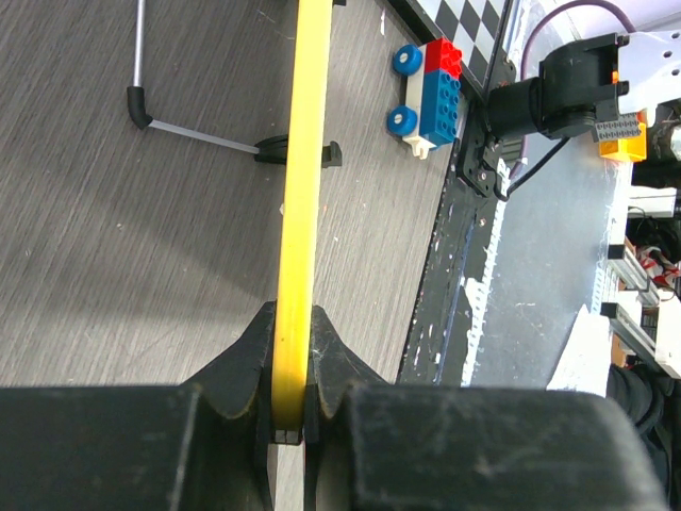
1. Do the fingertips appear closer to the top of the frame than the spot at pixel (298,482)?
yes
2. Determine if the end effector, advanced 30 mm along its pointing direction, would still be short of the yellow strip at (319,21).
no
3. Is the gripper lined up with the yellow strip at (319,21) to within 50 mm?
no
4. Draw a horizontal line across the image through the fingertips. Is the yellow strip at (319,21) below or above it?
above
